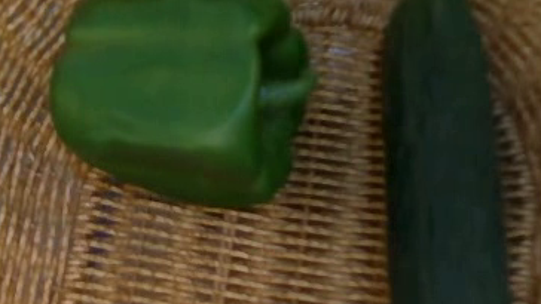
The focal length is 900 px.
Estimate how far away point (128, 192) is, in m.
0.349
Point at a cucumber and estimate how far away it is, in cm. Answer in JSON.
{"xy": [449, 288], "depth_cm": 27.1}
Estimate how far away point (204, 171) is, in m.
0.300
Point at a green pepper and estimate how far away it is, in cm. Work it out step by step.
Position in the image: (182, 88)
Edge pixels: (63, 49), (300, 118)
Size in pixels = √((300 − 63)² + (118 − 49)²) = 247 px
Actual size ≈ 8.3 cm
Distance = focal length × actual size / size in pixels = 900 × 8.3 / 247 = 30.2 cm
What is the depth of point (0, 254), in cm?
33.6
